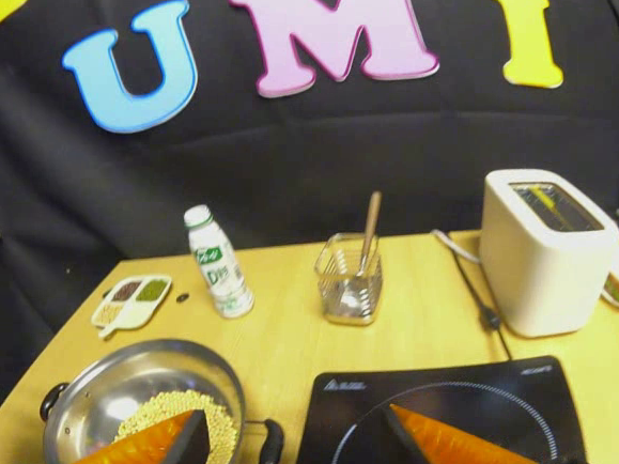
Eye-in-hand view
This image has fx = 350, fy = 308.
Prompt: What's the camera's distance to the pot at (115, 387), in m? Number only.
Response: 0.367

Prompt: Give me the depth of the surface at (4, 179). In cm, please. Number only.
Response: 69.8

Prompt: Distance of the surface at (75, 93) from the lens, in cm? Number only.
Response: 62.5

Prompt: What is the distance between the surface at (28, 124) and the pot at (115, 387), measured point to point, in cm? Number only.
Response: 80.1

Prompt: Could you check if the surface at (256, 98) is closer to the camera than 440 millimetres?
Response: No

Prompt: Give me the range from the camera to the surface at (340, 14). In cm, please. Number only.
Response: 57.1

